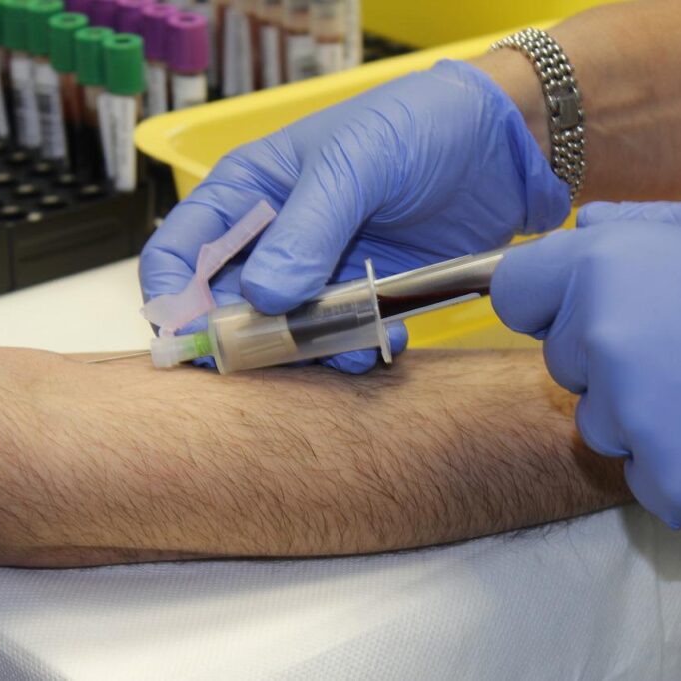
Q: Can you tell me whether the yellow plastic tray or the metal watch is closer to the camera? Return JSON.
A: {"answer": "metal watch"}
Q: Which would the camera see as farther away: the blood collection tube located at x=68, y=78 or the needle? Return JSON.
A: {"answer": "blood collection tube"}
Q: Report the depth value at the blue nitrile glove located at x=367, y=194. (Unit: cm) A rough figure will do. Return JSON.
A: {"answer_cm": 60}
